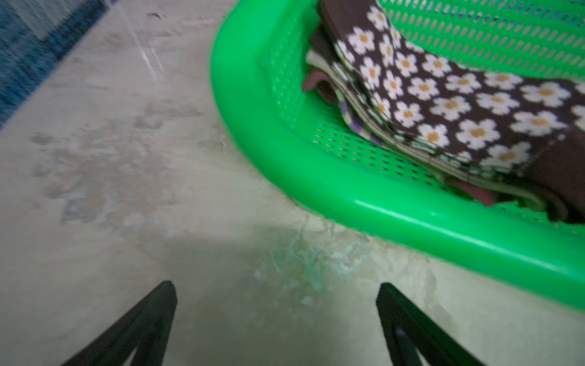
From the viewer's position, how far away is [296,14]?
5.13 inches

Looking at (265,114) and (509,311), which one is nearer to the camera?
(265,114)

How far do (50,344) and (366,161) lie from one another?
22.1 centimetres

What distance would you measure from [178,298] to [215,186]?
71mm

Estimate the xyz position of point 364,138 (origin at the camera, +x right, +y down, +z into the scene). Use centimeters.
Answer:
(7.0, -3.2, 17.6)

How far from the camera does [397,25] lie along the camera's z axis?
20.9 centimetres

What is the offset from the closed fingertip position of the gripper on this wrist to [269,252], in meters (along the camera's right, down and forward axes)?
(-0.010, -0.004, 0.041)

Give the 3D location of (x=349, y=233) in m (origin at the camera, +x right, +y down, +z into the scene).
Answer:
(0.047, 0.037, 0.146)

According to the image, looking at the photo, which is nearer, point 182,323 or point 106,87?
point 182,323

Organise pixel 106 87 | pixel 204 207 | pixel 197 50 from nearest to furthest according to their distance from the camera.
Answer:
pixel 204 207 → pixel 106 87 → pixel 197 50

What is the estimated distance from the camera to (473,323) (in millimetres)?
124

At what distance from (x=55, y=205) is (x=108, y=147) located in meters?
0.051

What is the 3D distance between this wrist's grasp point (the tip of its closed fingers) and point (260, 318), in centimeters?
3.7

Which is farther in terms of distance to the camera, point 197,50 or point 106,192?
point 197,50

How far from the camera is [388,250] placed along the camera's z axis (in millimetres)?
142

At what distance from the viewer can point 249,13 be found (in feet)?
0.303

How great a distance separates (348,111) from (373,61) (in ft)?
0.119

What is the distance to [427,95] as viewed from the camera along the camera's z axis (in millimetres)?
157

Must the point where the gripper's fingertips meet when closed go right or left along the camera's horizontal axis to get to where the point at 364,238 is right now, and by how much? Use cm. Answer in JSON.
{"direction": "right", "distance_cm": 5.8}

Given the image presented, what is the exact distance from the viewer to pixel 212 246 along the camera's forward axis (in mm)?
136

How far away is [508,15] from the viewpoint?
0.183 metres

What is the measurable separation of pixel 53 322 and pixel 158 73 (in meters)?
0.204

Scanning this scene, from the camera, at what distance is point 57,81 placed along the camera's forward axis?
20.2 centimetres

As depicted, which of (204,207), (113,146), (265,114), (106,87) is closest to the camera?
(265,114)

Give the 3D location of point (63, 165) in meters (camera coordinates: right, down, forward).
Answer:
(-0.170, -0.009, 0.158)

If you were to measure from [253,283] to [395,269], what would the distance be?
3.67 inches

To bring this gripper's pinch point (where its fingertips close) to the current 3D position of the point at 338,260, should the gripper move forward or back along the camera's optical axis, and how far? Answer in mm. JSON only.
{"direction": "forward", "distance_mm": 41}
